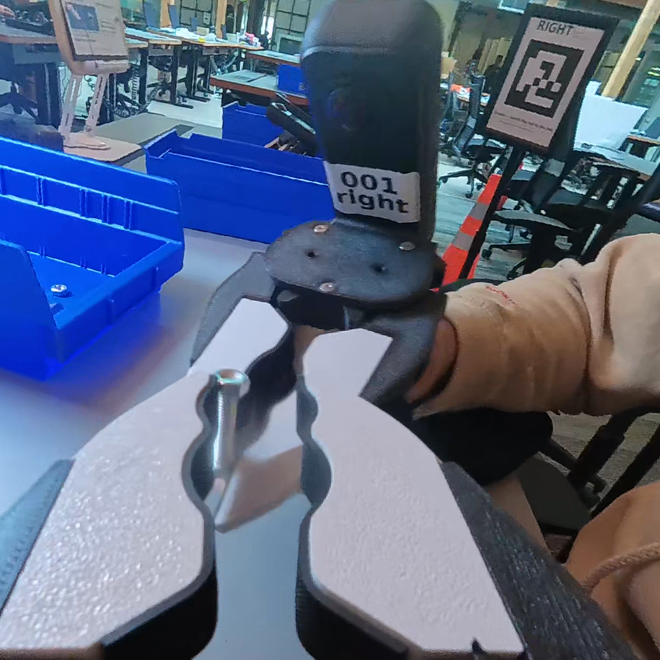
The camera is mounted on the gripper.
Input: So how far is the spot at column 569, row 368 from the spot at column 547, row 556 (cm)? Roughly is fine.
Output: 33 centimetres
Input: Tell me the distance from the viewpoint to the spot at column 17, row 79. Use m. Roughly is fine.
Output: 3.35 metres
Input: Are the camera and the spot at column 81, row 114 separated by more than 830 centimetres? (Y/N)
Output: N
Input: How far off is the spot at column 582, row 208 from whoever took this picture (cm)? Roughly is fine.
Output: 331 centimetres
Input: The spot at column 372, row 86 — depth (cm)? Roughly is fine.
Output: 18 centimetres
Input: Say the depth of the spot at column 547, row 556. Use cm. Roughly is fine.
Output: 8 centimetres
